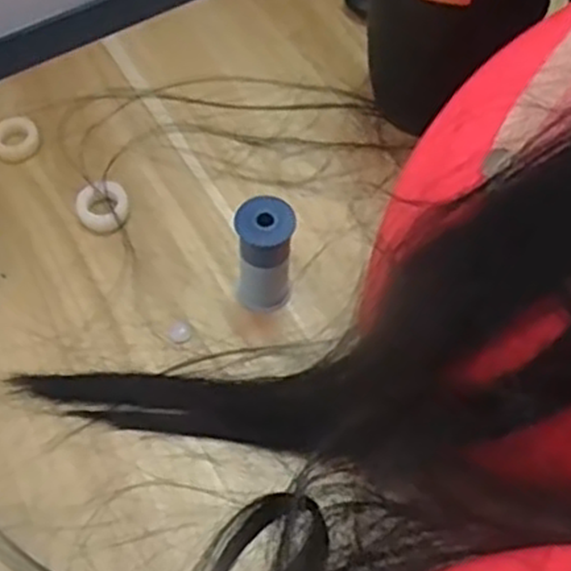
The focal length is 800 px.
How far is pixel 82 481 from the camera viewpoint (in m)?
0.288

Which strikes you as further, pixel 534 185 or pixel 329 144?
pixel 329 144

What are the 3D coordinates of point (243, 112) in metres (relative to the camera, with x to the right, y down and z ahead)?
(-0.021, -0.083, 0.385)

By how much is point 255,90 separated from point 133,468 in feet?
0.644

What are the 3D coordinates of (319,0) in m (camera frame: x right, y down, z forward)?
(0.016, -0.147, 0.418)

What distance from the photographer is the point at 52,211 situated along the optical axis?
0.348 m

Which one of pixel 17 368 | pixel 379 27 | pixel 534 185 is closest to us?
pixel 534 185

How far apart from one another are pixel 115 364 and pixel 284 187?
0.111m

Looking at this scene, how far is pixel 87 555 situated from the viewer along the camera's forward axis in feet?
0.904

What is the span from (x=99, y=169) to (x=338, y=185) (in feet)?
0.356

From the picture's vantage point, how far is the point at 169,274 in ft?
1.101

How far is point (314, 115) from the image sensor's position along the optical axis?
15.12 inches

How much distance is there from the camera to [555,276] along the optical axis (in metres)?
0.226

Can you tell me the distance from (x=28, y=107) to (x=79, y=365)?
0.473 ft

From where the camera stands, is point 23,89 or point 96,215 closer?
point 96,215

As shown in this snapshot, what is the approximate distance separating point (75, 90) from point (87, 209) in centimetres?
7.9

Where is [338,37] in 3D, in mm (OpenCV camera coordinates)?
(25, -124, 405)

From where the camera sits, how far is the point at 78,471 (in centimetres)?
28.9

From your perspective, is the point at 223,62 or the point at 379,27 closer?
the point at 379,27

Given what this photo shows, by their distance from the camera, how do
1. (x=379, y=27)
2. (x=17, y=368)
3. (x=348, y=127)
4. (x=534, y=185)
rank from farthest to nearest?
(x=348, y=127)
(x=379, y=27)
(x=17, y=368)
(x=534, y=185)

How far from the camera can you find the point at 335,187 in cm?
36.2

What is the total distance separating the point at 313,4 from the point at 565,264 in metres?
0.244

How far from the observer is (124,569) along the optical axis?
0.273 m
